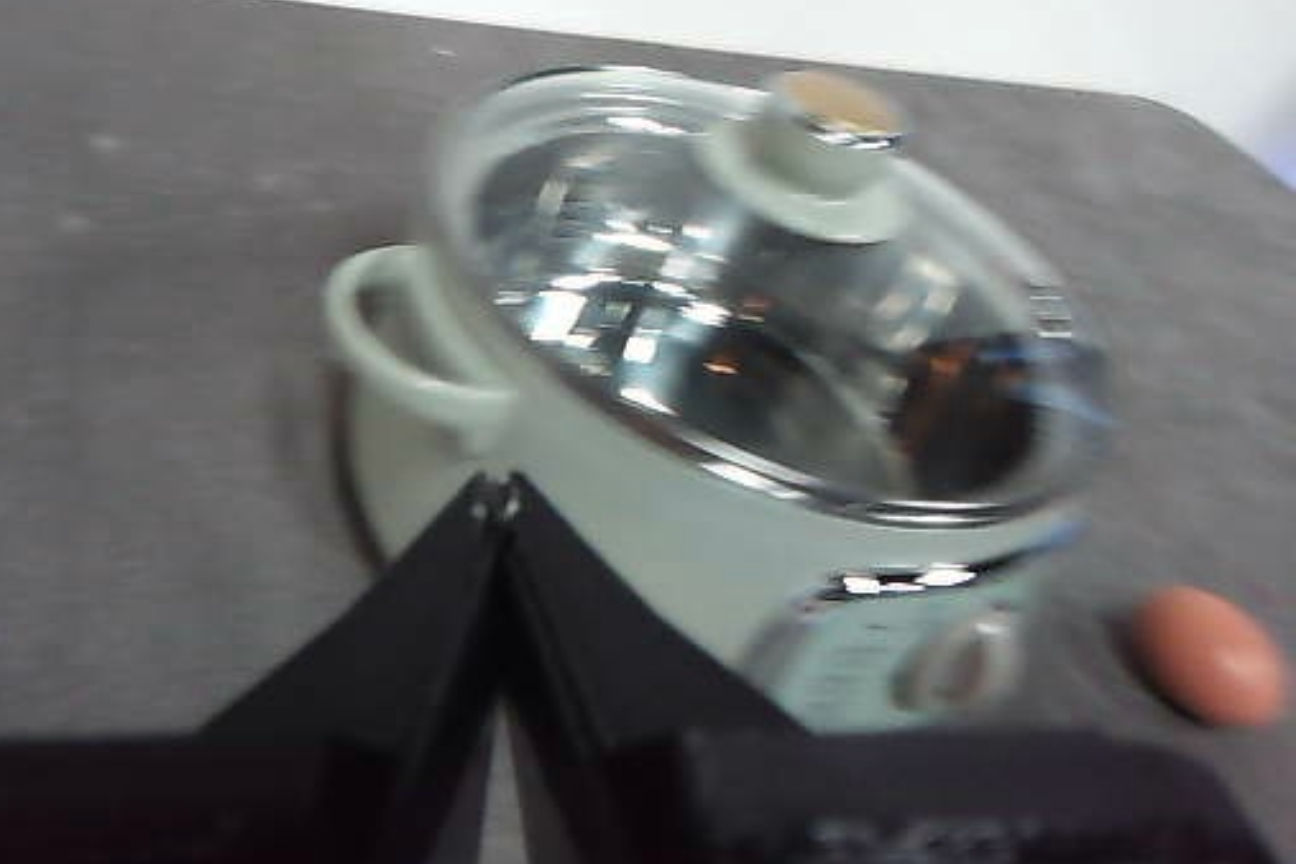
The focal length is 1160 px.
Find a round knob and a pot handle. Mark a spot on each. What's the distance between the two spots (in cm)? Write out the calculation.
Round knob: at (970, 665), depth ≈ 32.4 cm
Pot handle: at (469, 410), depth ≈ 31.8 cm
Offset across the image ≈ 15.7 cm
Depth offset = 32.4 − 31.8 = 0.6 cm
Total distance = √(offset across the image² + depth offset²) = √(15.7² + 0.6²) = 15.7 cm
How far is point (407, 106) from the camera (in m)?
0.696
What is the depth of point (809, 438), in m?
0.481
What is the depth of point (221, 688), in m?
0.362
